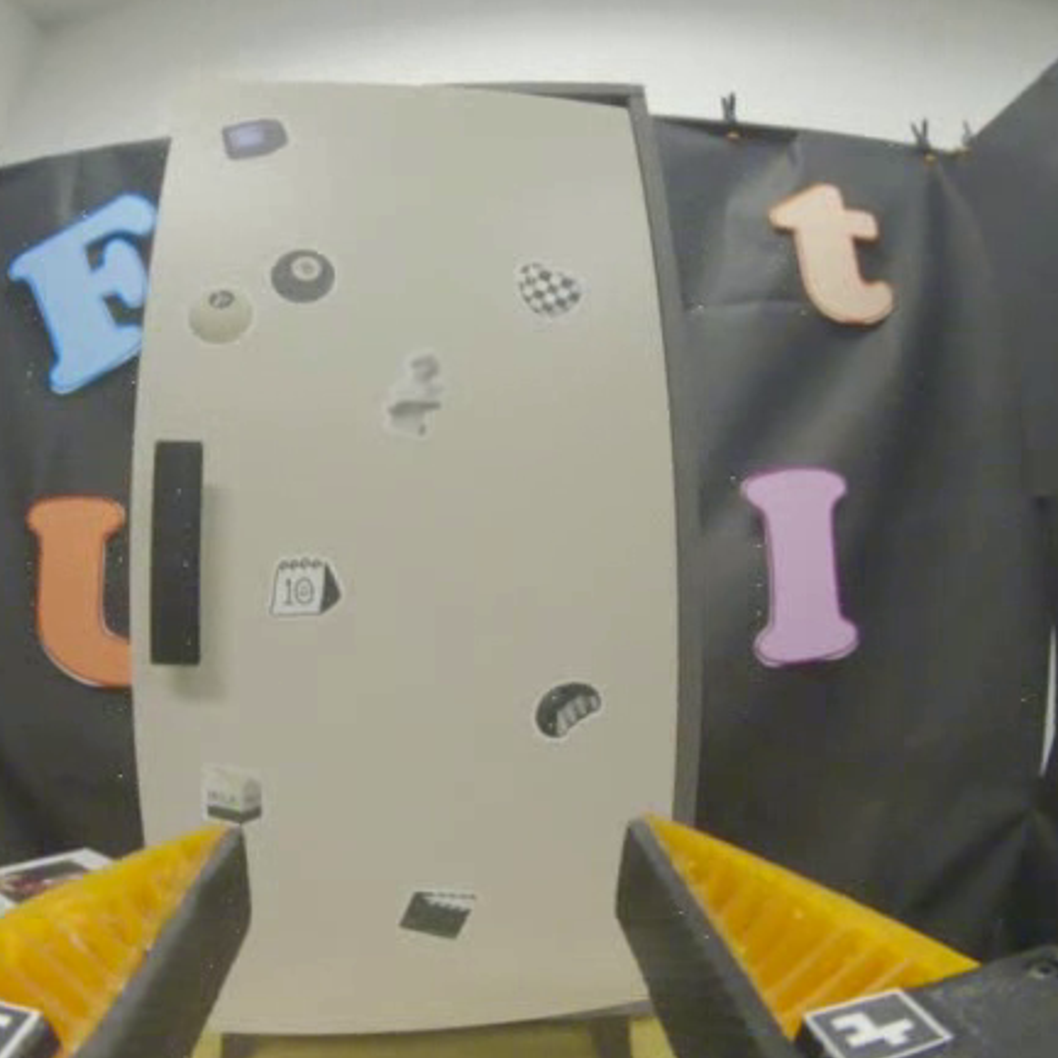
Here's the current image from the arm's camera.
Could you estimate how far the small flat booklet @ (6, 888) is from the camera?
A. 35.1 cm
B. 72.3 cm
B. 72.3 cm
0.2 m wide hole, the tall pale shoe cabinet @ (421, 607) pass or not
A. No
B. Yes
A. No
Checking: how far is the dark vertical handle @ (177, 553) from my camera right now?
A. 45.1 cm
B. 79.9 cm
A. 45.1 cm
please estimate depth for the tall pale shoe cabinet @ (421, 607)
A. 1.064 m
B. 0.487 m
B. 0.487 m
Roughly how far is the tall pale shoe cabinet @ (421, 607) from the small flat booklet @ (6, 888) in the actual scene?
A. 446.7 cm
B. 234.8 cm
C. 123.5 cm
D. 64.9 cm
D. 64.9 cm
